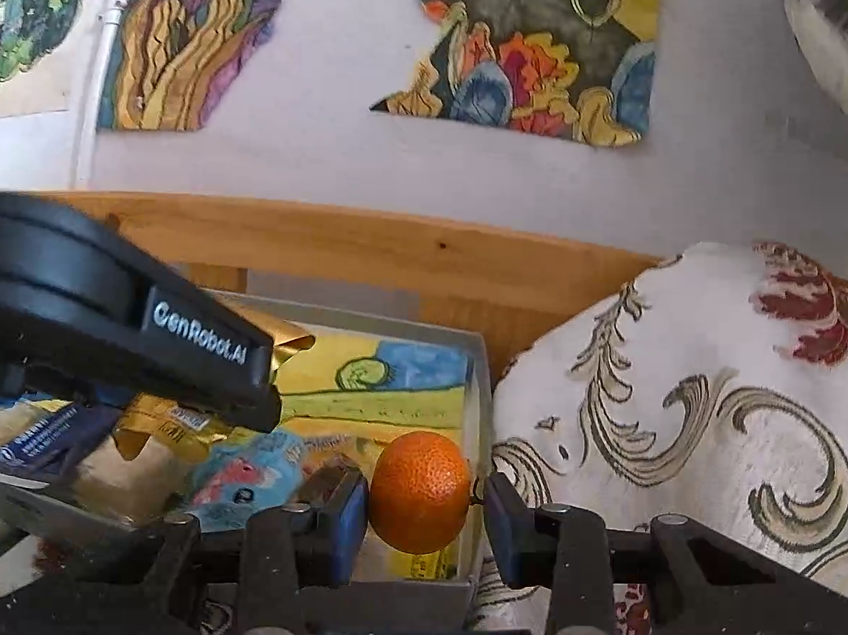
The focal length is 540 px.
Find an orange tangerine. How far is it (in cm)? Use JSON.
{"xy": [420, 491], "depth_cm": 13.2}
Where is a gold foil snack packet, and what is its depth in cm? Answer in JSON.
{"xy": [169, 423], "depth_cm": 16.4}
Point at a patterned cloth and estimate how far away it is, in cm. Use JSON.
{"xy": [743, 423], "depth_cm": 17.5}
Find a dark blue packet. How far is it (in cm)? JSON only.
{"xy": [40, 444], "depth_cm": 19.9}
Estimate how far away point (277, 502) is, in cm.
20.1
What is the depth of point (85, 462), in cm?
19.8
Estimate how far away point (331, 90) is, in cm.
42.9
